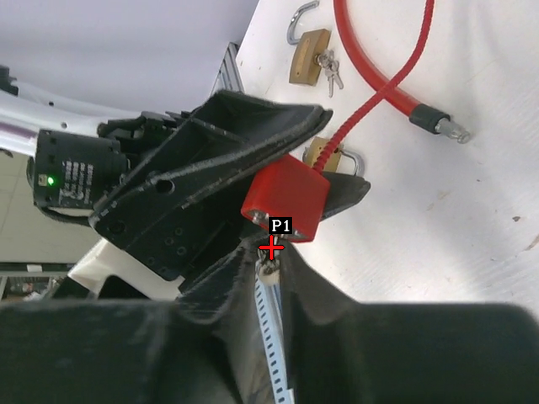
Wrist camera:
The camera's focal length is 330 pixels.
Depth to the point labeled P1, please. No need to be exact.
14 cm
